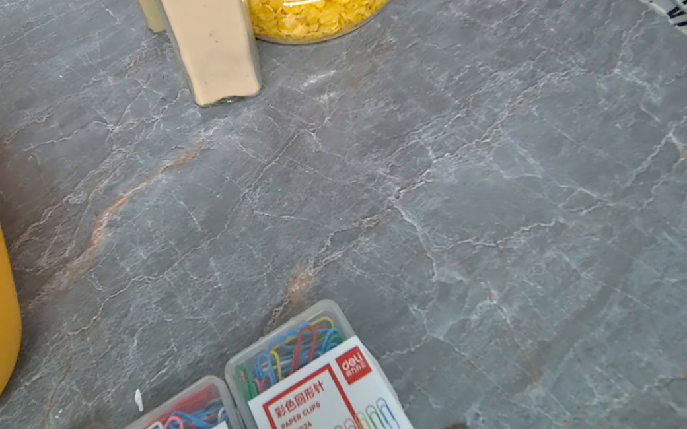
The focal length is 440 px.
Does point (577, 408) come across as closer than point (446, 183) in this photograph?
Yes

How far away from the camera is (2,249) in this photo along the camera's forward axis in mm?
194

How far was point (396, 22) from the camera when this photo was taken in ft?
0.948

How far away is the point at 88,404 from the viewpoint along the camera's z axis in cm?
18.5

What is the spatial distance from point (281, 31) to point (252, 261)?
0.136 meters

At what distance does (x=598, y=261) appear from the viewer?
21.7cm

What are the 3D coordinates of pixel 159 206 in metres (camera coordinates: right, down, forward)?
(-0.101, -0.004, 0.229)

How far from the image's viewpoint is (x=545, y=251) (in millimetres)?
219

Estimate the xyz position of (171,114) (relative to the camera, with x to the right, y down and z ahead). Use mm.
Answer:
(-107, -58, 258)

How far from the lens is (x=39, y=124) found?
0.839ft

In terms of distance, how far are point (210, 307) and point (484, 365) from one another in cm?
12.1

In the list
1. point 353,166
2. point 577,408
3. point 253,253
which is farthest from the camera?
point 353,166

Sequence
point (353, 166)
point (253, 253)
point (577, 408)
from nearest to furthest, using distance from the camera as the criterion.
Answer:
point (577, 408), point (253, 253), point (353, 166)

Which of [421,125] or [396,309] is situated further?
[421,125]

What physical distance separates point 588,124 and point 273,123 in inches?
6.55

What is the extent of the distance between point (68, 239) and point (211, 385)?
119 mm

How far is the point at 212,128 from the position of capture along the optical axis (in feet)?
0.829

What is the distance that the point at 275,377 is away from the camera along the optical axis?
0.170 m

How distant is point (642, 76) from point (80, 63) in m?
0.342

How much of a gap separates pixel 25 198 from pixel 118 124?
0.066 m

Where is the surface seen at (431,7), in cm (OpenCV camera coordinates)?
(5.5, -12.6, 29.5)

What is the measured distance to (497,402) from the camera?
190 millimetres

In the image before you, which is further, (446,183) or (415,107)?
(415,107)
